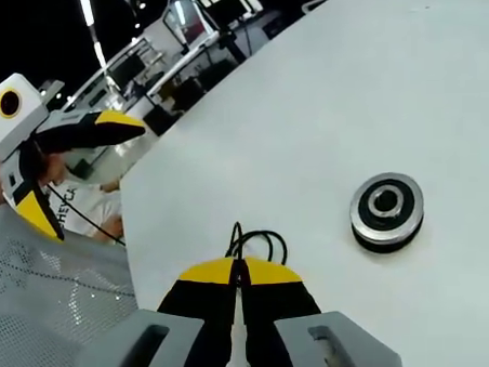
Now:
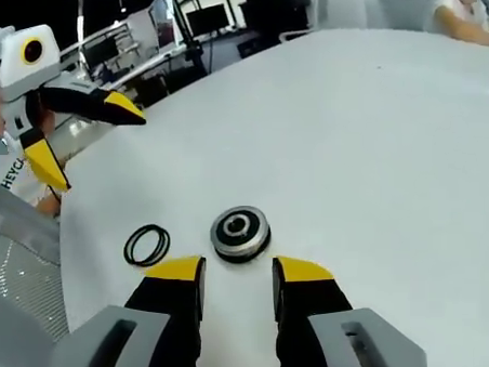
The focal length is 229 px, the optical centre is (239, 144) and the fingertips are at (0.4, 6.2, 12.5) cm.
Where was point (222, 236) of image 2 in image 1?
[366, 217]
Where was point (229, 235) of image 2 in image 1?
[377, 215]
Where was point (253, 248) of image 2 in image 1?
[408, 231]
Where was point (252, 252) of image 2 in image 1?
[405, 236]
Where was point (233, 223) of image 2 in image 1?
[379, 199]
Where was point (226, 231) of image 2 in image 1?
[373, 210]
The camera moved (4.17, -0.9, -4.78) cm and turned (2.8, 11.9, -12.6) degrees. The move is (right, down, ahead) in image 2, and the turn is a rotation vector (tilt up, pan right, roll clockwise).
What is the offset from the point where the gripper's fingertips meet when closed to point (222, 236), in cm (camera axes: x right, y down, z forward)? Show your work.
In image 1: (366, 217)
Lens distortion: too large to triangulate
Depth ≈ 14.9 cm
Right of the camera ≈ -1.2 cm
Down from the camera ≈ 6.4 cm
Offset = (right, down, depth) - fingertips = (-1.2, 6.4, 14.9) - (0.4, 6.2, 12.5) = (-1.6, 0.2, 2.4) cm
Between the fingers? no
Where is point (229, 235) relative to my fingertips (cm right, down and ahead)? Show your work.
In image 1: (377, 215)
Lens distortion: too large to triangulate
Depth ≈ 14.6 cm
Right of the camera ≈ -0.6 cm
Down from the camera ≈ 6.2 cm
Offset = (right, down, depth) - fingertips = (-0.6, 6.2, 14.6) - (0.4, 6.2, 12.5) = (-1.0, 0.0, 2.1) cm
Between the fingers? no
